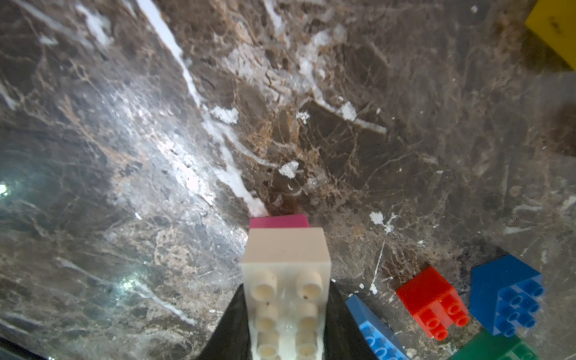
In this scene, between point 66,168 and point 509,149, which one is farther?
point 509,149

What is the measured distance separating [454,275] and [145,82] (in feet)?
0.741

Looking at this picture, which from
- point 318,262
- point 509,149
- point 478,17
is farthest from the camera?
point 509,149

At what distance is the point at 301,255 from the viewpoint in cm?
7.4

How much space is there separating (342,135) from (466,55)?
69 millimetres

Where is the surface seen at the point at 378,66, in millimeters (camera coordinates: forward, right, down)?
(95, 43, -50)

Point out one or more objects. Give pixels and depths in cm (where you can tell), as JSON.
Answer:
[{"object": "white brick", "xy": [287, 290], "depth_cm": 7.4}, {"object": "pink brick", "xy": [279, 221]}]

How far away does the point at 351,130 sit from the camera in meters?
0.104

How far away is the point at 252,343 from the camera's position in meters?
0.083

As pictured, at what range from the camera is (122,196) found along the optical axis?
0.099 m

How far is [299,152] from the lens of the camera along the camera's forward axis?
10.4 cm

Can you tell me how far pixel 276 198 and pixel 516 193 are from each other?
0.528 feet

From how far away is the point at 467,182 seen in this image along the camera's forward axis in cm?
12.5

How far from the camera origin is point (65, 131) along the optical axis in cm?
8.6

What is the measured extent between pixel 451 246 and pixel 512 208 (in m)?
0.046

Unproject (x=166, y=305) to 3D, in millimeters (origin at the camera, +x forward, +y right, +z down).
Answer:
(125, -75, 73)

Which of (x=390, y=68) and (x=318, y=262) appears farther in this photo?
(x=390, y=68)

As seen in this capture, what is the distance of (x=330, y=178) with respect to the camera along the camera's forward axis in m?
0.111
